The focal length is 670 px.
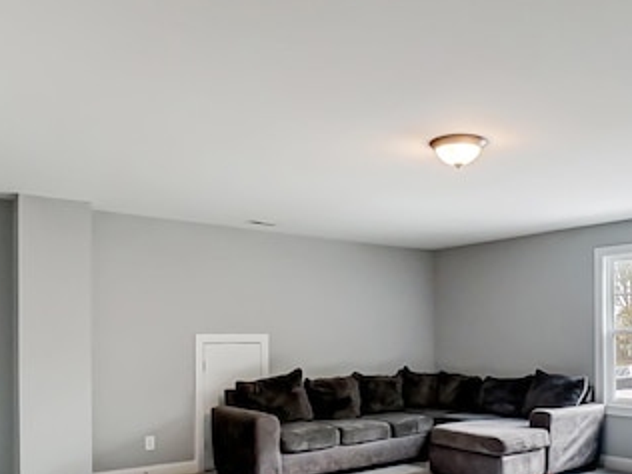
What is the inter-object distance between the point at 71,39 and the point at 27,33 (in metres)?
0.14

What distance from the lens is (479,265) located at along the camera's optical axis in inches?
303

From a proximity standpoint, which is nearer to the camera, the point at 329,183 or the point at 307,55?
the point at 307,55

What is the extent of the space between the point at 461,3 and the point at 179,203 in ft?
12.8

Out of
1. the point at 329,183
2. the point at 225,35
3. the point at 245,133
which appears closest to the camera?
the point at 225,35

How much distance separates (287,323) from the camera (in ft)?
23.6

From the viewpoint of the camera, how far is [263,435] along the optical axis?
558 centimetres

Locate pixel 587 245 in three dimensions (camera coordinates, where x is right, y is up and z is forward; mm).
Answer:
(2688, -72, 6392)

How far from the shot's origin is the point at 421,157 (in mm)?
4143

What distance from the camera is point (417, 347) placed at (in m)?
8.13

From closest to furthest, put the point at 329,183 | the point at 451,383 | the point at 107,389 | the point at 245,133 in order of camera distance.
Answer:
the point at 245,133, the point at 329,183, the point at 107,389, the point at 451,383

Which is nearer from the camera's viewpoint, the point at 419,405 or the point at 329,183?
the point at 329,183

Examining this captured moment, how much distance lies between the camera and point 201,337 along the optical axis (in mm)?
6636

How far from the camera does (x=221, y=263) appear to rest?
6859mm

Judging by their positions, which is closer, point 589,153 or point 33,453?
point 589,153

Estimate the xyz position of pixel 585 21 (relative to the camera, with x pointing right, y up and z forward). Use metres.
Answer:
(0.95, 0.76, 2.34)

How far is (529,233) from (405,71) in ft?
14.8

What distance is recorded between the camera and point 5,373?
5671mm

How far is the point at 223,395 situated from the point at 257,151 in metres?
3.31

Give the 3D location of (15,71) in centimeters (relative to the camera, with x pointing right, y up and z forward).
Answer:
(-121, 67, 308)

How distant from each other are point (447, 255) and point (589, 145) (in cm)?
453

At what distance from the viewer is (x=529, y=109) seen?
322 cm

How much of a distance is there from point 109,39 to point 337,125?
1.25 m
